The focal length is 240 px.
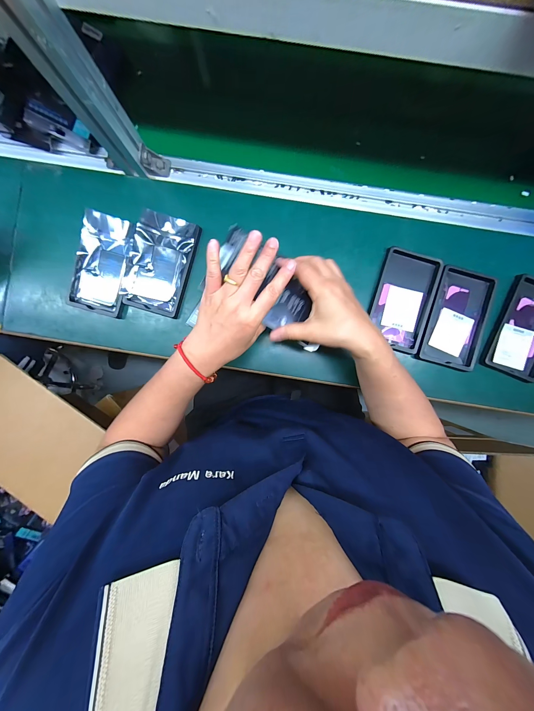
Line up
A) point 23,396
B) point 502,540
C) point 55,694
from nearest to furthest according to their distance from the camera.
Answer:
point 55,694 → point 502,540 → point 23,396

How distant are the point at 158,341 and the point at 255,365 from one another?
171 mm

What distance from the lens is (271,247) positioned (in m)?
0.28

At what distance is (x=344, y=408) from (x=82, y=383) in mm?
1169

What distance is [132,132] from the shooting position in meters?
0.36

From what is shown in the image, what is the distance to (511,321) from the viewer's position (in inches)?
15.93

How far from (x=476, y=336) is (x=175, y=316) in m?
0.51

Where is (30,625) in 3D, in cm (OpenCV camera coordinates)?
(-13.9, 15.9, 14.2)

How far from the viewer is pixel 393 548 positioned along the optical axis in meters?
0.16

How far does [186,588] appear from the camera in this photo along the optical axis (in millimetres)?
148

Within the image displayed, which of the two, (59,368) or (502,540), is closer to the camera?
(502,540)

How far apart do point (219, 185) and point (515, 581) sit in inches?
22.61

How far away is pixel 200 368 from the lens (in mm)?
293

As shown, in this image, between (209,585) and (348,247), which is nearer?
(209,585)

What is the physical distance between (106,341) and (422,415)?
0.51 meters

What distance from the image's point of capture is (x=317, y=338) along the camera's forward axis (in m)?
0.31

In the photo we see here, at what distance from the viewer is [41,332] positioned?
41.1 centimetres

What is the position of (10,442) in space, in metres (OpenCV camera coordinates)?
(-0.478, 0.163, 0.449)

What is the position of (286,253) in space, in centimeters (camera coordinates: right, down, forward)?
(3.3, -17.5, 41.3)

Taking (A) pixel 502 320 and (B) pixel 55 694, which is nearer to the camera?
(B) pixel 55 694

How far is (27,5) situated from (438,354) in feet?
2.02

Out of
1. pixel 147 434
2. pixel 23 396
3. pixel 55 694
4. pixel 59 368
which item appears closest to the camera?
pixel 55 694

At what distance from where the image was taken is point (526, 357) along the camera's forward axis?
1.335ft
